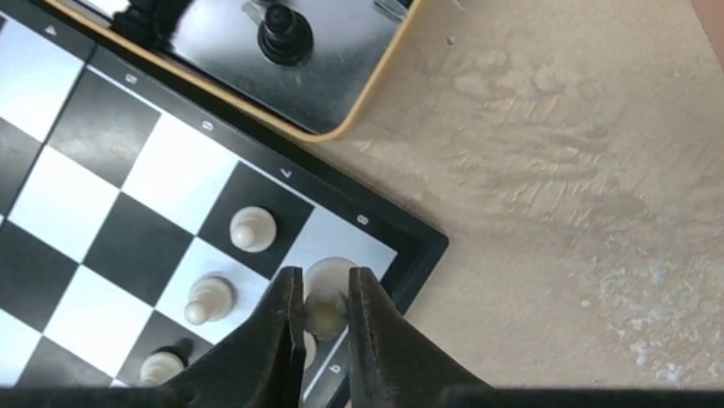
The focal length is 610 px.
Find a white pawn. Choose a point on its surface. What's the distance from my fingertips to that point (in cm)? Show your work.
Where the fingertips would meet: at (326, 279), depth: about 15.0 cm
White pawn: at (253, 224), depth: about 20.9 cm
Forward = object depth - fingertip depth = 20.9 - 15.0 = 5.9 cm
Right of the fingertips: about -2.6 cm
Down from the fingertips: about -1.3 cm
Distance = sqrt(forward^2 + right^2 + down^2) = sqrt(5.9^2 + (-2.6)^2 + (-1.3)^2) = 6.6 cm
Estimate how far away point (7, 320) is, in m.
0.227
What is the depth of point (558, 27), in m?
0.218
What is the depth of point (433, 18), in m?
0.220
